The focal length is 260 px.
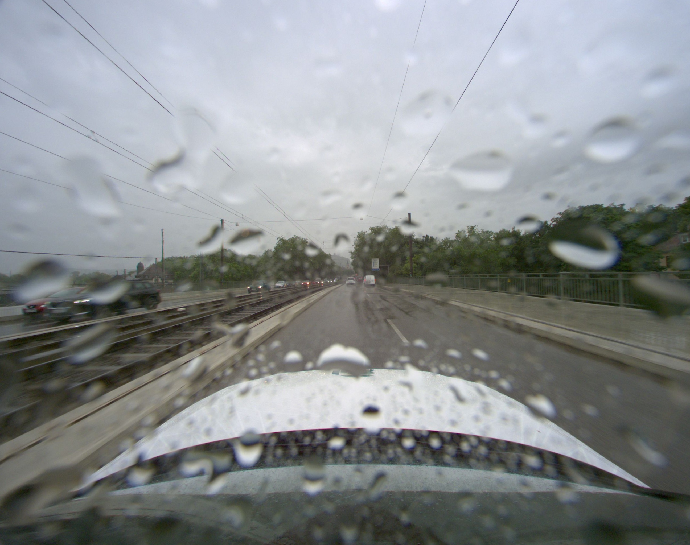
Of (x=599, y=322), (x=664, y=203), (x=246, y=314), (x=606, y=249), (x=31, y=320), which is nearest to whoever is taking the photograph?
(x=599, y=322)

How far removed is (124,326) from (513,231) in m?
64.2

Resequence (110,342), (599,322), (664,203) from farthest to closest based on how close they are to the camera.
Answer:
1. (664,203)
2. (599,322)
3. (110,342)

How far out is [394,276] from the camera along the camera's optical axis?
57099mm

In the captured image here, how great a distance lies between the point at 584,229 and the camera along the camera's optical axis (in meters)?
32.6

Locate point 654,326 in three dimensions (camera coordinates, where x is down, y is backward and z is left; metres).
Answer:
(1.22, -5.78, -6.82)

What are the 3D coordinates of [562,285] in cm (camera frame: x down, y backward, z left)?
(60, -1114, -918)

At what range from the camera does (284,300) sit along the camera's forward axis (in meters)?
15.6

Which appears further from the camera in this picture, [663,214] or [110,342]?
[663,214]

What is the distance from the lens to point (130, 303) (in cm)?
1218

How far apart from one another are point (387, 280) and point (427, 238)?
14670mm

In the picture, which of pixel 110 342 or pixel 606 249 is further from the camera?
pixel 606 249

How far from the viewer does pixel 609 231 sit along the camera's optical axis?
30.3m

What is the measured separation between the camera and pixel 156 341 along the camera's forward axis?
6.15m

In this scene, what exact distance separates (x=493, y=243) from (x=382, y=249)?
24902 mm

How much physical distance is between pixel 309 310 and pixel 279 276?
7122 centimetres

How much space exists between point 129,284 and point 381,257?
62.0 meters

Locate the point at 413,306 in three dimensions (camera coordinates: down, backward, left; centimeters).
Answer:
(160, -1166, -288)

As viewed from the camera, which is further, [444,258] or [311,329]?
[444,258]

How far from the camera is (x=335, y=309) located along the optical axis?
10.8 metres

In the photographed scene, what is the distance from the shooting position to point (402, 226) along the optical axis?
64.2 metres

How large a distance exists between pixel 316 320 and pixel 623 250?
38109 mm

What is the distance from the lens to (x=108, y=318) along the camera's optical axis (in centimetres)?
945
